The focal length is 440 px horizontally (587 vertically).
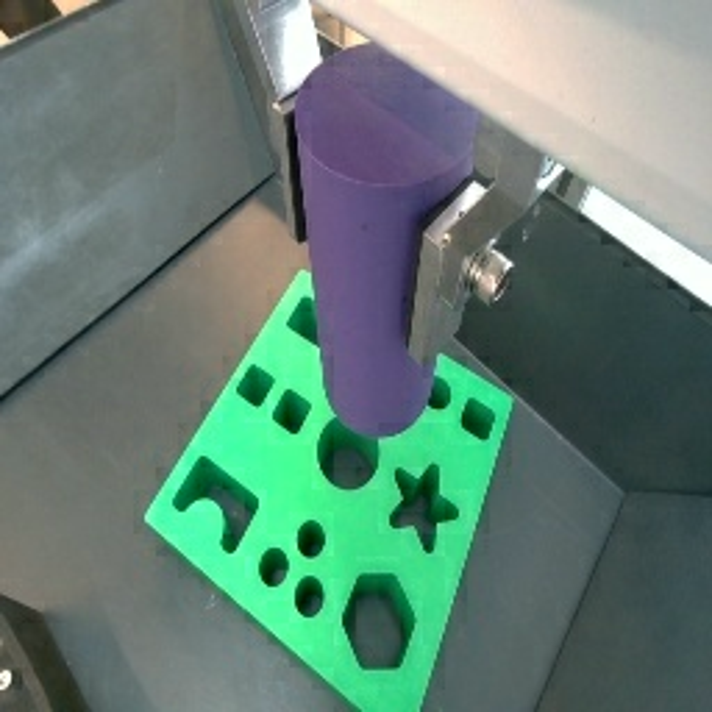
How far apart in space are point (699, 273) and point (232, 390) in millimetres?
558

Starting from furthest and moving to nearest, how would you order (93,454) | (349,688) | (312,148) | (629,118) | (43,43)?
(43,43)
(93,454)
(349,688)
(312,148)
(629,118)

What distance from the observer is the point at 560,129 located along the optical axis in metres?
0.07

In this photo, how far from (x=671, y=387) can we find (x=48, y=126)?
613 millimetres

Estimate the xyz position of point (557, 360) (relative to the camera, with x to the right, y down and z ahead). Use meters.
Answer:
(0.197, 0.003, 0.407)

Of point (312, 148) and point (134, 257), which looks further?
point (134, 257)

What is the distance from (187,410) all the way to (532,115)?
0.41 m

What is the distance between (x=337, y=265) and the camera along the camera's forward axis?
13.3cm

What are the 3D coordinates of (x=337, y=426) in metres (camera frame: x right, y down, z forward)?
(-0.009, 0.048, 0.389)

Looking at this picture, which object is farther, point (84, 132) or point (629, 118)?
point (84, 132)

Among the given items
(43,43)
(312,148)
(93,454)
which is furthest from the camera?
(43,43)

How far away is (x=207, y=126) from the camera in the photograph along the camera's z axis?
1.751 feet

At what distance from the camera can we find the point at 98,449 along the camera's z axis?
41.2 centimetres

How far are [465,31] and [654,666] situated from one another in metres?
0.37

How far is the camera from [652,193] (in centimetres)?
6.4

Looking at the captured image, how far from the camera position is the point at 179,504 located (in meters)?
0.35

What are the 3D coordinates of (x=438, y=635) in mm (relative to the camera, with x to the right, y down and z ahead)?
(64, 150, 308)

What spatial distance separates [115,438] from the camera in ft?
1.37

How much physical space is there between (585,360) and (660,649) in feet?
0.57

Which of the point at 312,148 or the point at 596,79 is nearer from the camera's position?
the point at 596,79

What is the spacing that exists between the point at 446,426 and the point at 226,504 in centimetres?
20.3

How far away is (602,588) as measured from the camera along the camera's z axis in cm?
36.1

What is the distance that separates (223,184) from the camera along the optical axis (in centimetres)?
54.5
